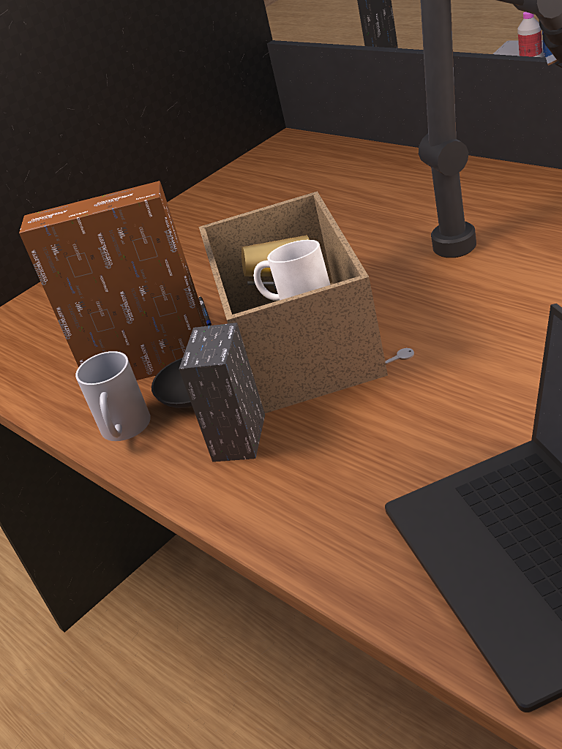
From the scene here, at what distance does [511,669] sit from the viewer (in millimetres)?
884

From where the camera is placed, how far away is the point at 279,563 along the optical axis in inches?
42.33

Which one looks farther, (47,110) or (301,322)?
(47,110)

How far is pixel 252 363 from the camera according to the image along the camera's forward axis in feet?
4.124

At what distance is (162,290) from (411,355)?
0.385 m

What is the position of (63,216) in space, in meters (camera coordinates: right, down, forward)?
(-0.312, -0.227, 1.294)

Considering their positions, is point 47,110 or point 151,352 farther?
point 47,110

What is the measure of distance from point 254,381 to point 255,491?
0.164m

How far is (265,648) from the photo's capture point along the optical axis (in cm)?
196.2

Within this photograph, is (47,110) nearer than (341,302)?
No

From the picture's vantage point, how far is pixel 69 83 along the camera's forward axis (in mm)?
1727

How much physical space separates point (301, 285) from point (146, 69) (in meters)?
0.834

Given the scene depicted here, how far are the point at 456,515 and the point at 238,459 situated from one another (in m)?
0.323

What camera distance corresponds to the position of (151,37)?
1827mm

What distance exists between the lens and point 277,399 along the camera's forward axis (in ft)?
4.267

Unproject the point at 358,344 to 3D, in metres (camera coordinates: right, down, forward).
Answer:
(0.109, -0.042, 1.276)

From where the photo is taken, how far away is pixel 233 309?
1.540 metres
